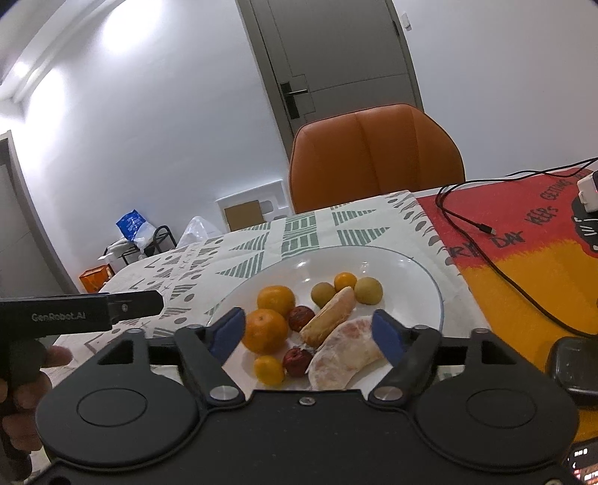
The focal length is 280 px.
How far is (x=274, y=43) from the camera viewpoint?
4.358 ft

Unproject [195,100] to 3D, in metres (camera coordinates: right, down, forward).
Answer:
(-0.710, -0.935, 1.497)

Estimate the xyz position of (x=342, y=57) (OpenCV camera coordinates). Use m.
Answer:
(0.205, -1.113, 1.357)

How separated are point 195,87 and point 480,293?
72.38 inches

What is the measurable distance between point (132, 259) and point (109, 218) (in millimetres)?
423

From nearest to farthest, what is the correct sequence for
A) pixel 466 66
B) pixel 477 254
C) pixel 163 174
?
pixel 477 254 → pixel 466 66 → pixel 163 174

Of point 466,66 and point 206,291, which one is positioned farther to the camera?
point 466,66

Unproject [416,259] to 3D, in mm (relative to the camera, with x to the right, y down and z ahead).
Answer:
(121, 14, 293)

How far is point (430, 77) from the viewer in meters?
1.191

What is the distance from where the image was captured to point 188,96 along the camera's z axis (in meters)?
1.484

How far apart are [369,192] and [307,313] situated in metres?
0.571

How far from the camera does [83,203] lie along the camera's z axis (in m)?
1.830

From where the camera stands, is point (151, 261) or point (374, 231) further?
point (151, 261)

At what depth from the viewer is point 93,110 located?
147.2 centimetres

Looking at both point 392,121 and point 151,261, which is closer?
point 151,261

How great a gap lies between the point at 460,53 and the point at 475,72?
0.390 feet

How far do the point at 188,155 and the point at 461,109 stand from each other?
1.629 m

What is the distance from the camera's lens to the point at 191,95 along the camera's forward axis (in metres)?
1.481

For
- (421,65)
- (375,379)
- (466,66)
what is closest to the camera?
(375,379)

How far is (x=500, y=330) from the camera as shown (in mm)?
190

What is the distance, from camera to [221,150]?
165.2cm

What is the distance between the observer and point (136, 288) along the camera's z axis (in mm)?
458

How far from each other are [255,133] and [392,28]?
1.098 m
